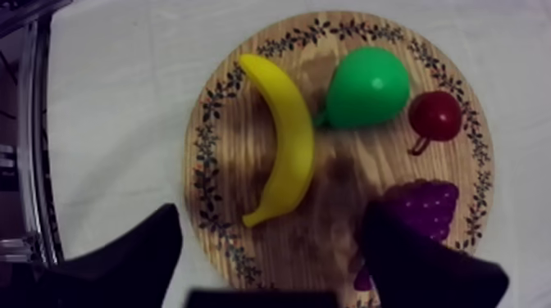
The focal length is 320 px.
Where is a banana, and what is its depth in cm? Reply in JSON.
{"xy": [289, 179], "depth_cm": 25.3}
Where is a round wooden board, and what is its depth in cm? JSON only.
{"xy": [293, 254], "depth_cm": 27.1}
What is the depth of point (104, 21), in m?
0.286
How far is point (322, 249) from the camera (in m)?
0.274
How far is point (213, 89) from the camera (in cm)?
27.7
